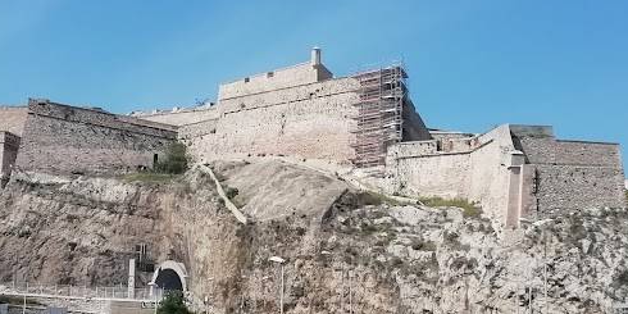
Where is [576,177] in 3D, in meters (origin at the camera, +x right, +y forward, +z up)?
(17.12, 58.42, -1.34)

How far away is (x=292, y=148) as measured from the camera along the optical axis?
76.1 metres

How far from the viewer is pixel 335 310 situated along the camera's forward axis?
192 feet

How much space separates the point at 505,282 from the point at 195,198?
29690mm

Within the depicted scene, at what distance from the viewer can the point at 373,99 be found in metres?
71.5

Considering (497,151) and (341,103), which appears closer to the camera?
(497,151)

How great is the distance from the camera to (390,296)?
2234 inches

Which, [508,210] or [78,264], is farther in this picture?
[78,264]

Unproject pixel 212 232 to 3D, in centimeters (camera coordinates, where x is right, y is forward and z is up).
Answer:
(-797, 6930, -592)

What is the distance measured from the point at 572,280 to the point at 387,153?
20644mm

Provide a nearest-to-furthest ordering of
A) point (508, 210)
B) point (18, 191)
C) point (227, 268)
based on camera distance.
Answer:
1. point (508, 210)
2. point (227, 268)
3. point (18, 191)

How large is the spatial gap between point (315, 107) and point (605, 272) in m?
31.3

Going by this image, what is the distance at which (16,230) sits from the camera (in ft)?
248

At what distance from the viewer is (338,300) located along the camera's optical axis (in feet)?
192

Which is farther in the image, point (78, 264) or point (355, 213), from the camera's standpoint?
point (78, 264)

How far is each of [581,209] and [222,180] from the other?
99.7 feet

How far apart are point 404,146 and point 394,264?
41.5ft

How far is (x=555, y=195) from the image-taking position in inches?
2266

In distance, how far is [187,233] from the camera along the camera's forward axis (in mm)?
73685

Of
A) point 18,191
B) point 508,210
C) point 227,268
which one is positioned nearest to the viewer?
point 508,210

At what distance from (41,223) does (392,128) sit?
3152 cm

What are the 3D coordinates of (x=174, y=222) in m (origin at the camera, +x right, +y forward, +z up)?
(-11.97, 76.15, -5.62)

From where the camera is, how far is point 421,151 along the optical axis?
66326 mm
